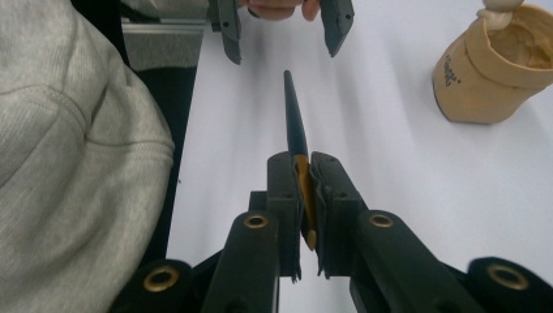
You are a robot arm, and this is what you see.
measured depth of the grey sleeve at column 64, row 162	22.2 cm
lens-to-tan cup at column 496, row 72 distance	21.6 cm
the spot at column 120, row 188 observed depth	25.8 cm
measured depth of the spot at column 278, row 30	32.4 cm
estimated 3D distance, the grey sleeve at column 64, row 162 to the tan cup at column 496, row 72	34.3 cm
the spot at column 116, row 211 depth (from camera)	25.4 cm
